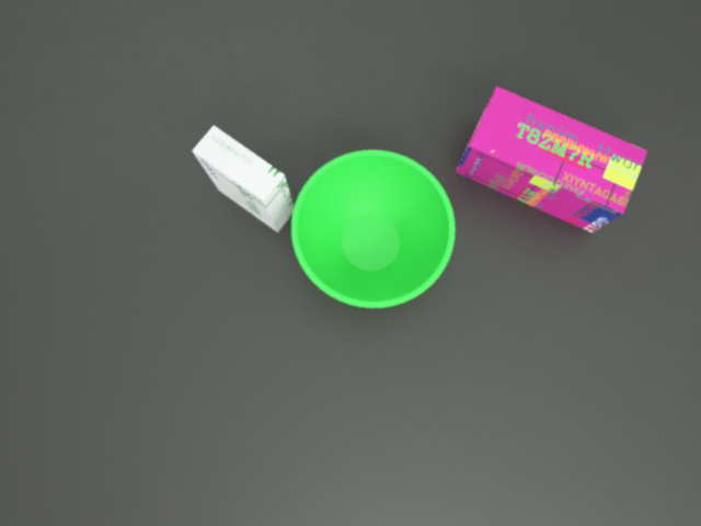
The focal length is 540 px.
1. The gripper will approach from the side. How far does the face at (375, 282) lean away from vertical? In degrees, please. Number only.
44
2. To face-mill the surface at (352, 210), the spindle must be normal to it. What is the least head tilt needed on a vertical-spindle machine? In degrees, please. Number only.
42
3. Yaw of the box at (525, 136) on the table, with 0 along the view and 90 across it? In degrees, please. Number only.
66
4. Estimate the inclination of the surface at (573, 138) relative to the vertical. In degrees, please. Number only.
90
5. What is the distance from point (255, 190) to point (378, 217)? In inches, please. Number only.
4
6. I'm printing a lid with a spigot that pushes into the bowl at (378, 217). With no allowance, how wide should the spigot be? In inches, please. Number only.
4
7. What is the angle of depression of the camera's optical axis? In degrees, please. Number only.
78
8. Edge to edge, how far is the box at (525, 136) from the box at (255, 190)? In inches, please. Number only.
5
